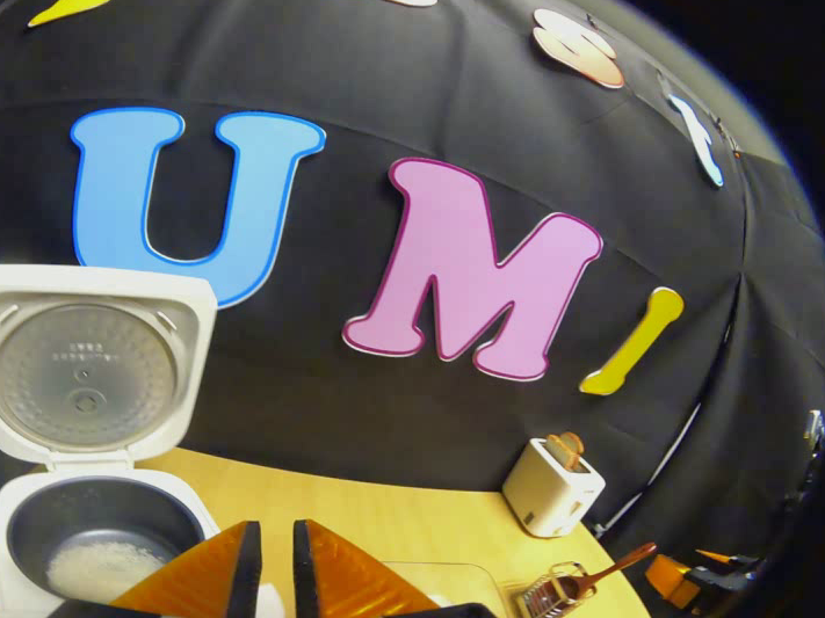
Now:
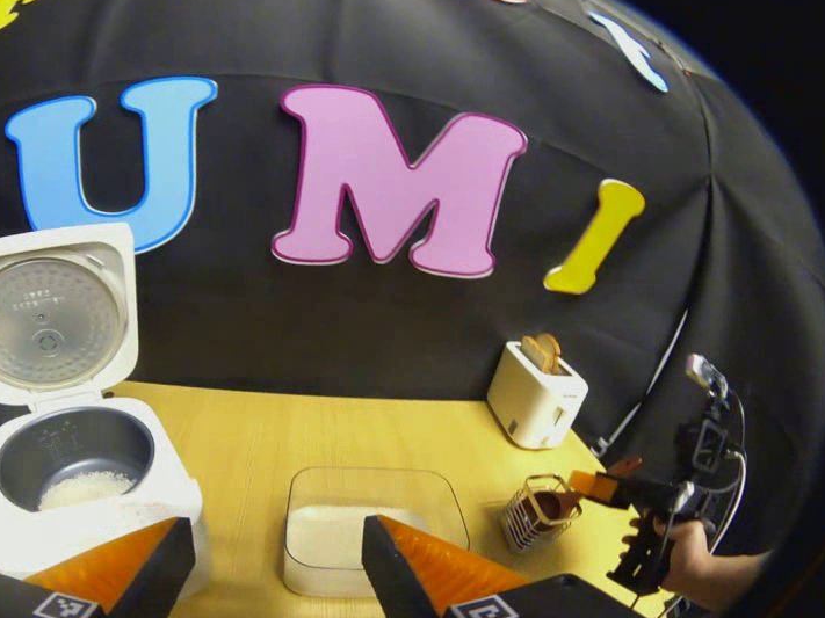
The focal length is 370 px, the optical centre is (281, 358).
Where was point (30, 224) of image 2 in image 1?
[76, 247]
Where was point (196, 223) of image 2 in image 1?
[268, 288]
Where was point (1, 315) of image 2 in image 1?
[36, 362]
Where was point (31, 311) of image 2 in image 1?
[75, 364]
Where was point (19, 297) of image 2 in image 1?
[63, 346]
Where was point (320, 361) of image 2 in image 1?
[358, 445]
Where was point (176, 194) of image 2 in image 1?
[256, 252]
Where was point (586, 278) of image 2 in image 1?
[617, 381]
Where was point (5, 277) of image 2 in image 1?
[51, 319]
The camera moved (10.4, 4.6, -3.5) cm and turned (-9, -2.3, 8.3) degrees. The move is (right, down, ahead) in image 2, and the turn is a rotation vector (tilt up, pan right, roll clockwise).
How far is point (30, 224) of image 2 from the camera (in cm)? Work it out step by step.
In image 1: (76, 247)
Lens distortion: too large to triangulate
Depth by eye ~ 46.4 cm
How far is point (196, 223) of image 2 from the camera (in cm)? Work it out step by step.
In image 1: (268, 288)
Lens distortion: too large to triangulate
Depth by eye ~ 48.9 cm
